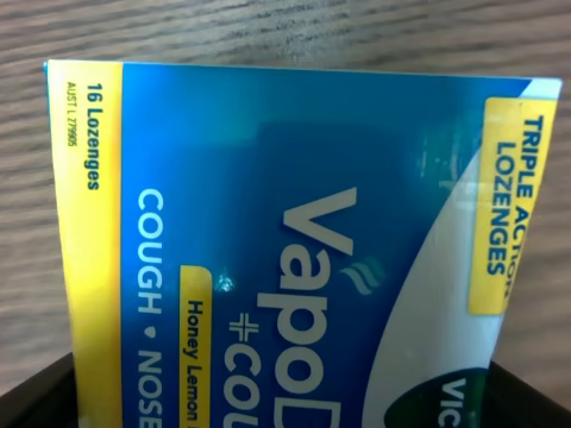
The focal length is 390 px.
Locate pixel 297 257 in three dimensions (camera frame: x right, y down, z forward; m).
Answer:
(0.002, 0.007, 0.061)

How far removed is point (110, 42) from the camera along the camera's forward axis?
0.091m

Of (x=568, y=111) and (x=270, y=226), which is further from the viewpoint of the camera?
(x=568, y=111)

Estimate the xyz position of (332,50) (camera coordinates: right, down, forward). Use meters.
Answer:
(0.011, -0.039, 0.092)

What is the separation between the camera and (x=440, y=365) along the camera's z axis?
6.3 cm

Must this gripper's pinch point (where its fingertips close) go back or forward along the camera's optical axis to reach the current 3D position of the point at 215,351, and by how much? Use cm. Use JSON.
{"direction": "back", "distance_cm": 3.1}

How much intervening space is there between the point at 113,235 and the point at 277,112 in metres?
0.033

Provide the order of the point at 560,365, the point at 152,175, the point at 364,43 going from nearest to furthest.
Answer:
the point at 152,175
the point at 364,43
the point at 560,365

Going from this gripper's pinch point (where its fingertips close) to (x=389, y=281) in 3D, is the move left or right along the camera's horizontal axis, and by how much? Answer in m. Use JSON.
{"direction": "right", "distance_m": 0.020}

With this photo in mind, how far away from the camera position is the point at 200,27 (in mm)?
91

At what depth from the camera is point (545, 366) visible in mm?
113

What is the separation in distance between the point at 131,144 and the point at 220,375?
40 millimetres

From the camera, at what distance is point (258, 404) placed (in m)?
0.065

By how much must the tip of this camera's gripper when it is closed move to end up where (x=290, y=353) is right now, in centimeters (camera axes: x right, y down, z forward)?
(0.4, -1.2, -3.2)

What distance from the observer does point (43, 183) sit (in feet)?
0.326

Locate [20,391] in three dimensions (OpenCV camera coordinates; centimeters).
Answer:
(-4.4, 3.0, 6.2)

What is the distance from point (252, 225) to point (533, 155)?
0.043 m

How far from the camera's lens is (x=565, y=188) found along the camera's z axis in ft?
0.331

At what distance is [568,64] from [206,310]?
100mm

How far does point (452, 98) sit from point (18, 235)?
0.110m

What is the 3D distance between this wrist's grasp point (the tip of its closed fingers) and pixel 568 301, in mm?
83

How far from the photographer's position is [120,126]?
0.194 feet

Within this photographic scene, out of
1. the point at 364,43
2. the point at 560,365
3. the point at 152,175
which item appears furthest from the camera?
the point at 560,365

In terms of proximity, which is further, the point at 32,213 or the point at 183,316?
the point at 32,213

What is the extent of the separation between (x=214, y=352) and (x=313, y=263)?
0.88 inches

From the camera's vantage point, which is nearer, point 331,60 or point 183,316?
point 183,316

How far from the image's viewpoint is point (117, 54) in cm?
9.2
